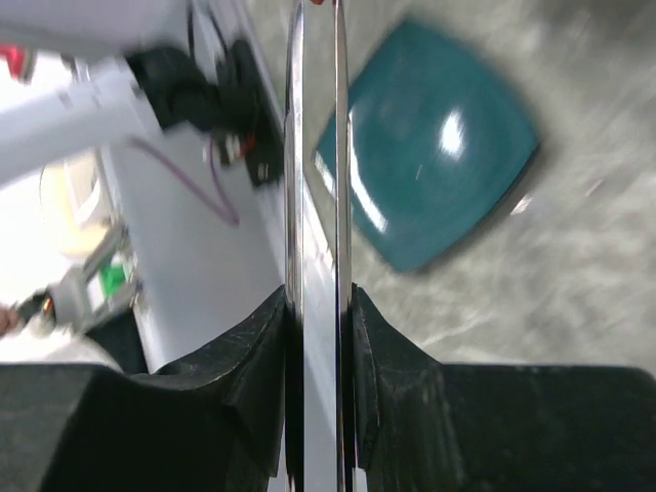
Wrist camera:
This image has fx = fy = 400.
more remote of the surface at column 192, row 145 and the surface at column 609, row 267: surface at column 192, row 145
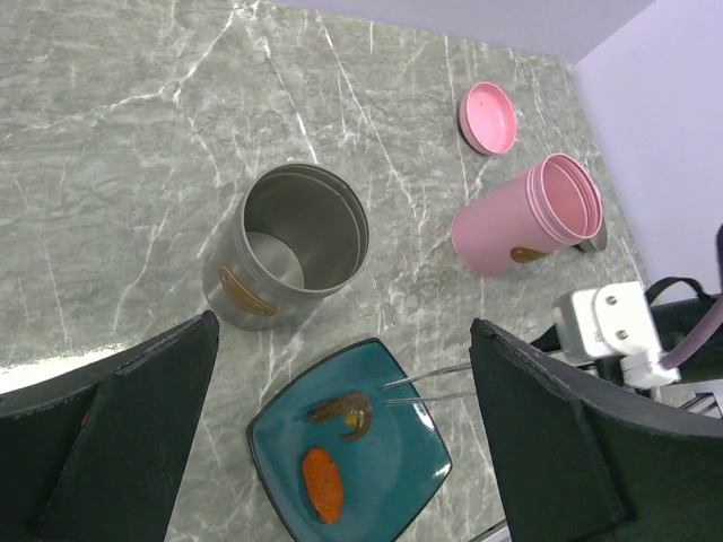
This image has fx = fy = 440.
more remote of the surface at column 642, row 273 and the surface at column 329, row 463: surface at column 642, row 273
